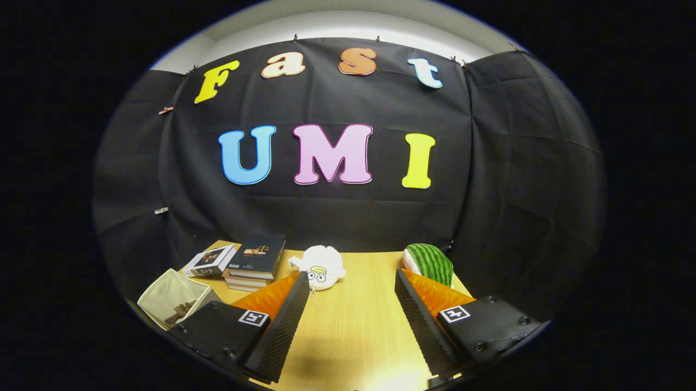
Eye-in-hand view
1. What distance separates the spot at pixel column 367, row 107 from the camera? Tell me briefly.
Maybe 28.6 inches.
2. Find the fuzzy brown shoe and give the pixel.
I don't see a fuzzy brown shoe.
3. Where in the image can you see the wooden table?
column 359, row 326
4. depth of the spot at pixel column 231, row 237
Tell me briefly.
32.7 inches from the camera.
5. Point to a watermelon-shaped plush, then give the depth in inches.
column 430, row 264, 18.6 inches
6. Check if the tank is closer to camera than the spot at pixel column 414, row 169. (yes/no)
This photo doesn't show any tank.
